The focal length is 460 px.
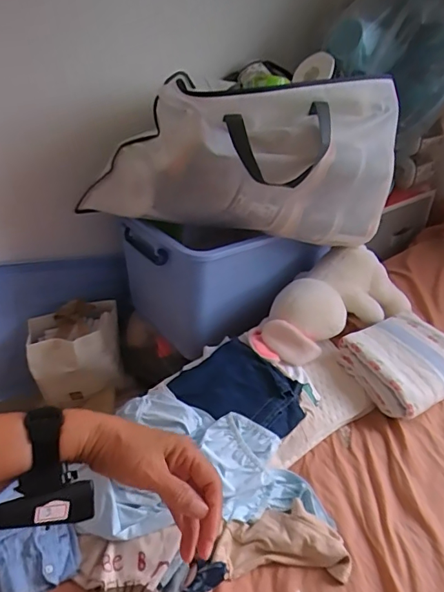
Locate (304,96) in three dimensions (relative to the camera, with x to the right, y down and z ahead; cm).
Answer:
(14.7, -35.8, 82.7)

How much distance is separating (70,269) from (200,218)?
0.445 metres

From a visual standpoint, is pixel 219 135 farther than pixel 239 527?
Yes

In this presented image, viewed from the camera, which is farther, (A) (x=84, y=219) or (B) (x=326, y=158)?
(A) (x=84, y=219)

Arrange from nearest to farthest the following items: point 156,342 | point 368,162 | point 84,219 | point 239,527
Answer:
point 239,527 < point 368,162 < point 84,219 < point 156,342

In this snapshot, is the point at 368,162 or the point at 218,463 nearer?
the point at 218,463

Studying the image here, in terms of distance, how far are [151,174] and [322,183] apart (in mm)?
321

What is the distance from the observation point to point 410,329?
3.143 feet

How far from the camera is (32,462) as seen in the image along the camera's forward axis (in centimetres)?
35.5

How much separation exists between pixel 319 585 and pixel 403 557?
13.6 cm

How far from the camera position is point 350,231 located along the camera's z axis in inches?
37.89

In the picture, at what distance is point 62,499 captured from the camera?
349 millimetres

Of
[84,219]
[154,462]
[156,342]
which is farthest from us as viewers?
[156,342]

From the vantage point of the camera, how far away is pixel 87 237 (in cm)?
106.5

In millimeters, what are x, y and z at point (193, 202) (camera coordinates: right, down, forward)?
(-54, -175, 863)

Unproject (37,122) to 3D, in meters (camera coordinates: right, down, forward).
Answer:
(-0.292, -0.276, 0.733)

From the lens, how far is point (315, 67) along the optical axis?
1.058 m

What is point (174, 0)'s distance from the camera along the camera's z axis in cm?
68.9

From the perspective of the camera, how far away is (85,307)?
1.168 m

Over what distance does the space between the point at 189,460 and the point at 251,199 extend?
22.74 inches

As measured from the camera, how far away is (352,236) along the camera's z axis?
979 mm

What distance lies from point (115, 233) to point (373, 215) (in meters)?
0.568

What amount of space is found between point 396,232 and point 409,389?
634 mm
